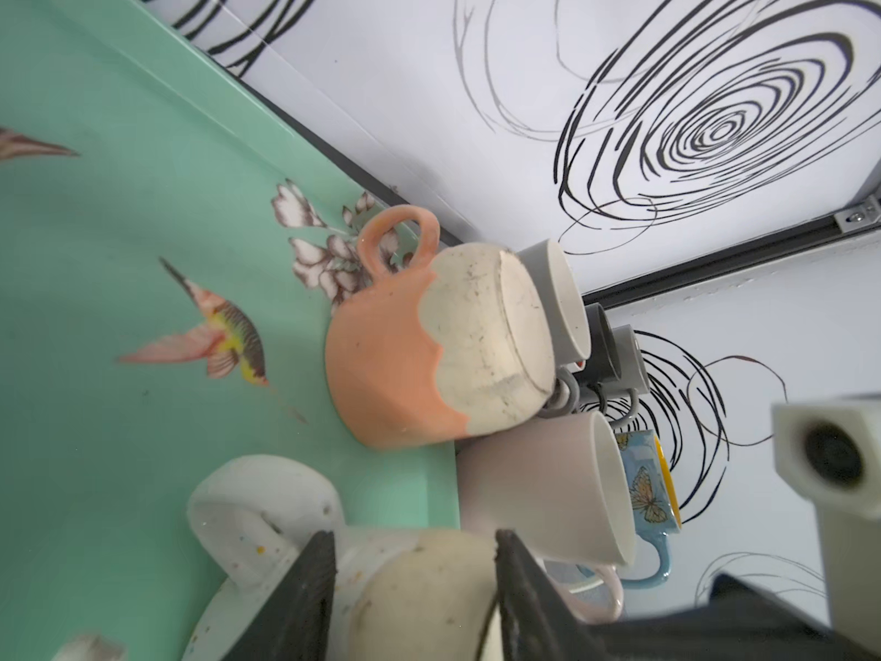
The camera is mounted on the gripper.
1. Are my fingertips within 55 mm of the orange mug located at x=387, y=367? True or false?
False.
